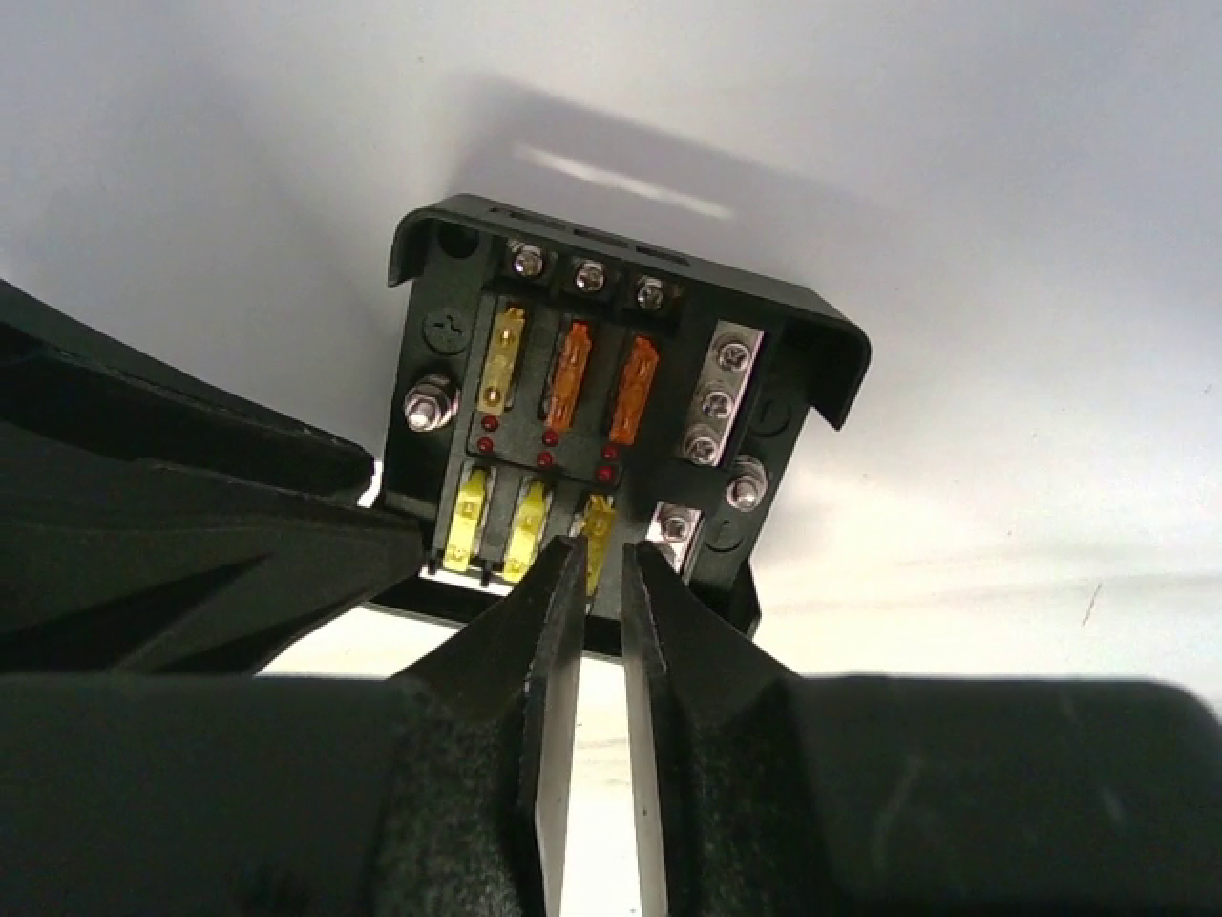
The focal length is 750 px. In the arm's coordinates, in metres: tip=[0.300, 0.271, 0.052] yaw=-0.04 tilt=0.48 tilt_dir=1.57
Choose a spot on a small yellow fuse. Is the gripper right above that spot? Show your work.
Small yellow fuse: at (531, 511)
Spot straight below the gripper: (589, 542)
Error right in the image ≈ -0.011 m
Error up in the image ≈ 0.008 m
Image right, in the arm's axes = (cos(yaw), sin(yaw)) = (cos(-0.04), sin(-0.04)) = (0.999, -0.040)
Image up, in the arm's axes = (-sin(yaw), cos(yaw)) = (0.040, 0.999)
Move = error right × image right + error up × image up = -0.011 × (0.999, -0.040) + 0.008 × (0.040, 0.999) = (-0.011, 0.008) m
New position = tip + move = (0.300, 0.271) + (-0.011, 0.008) = (0.289, 0.279) m
Distance to move = √((-0.011)² + 0.008²) = 0.014 m
Lined up (within 0.02 m)? 0.014 < 0.02, so yes
